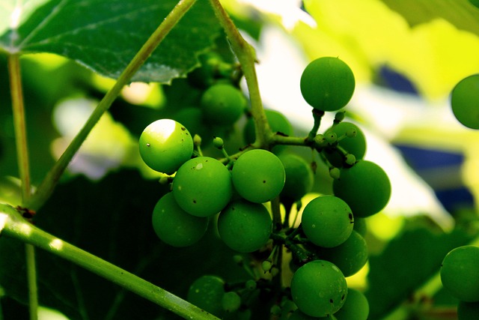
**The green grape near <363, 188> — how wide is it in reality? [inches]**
0.6 inches.

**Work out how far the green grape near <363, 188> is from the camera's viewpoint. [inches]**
8.9 inches.

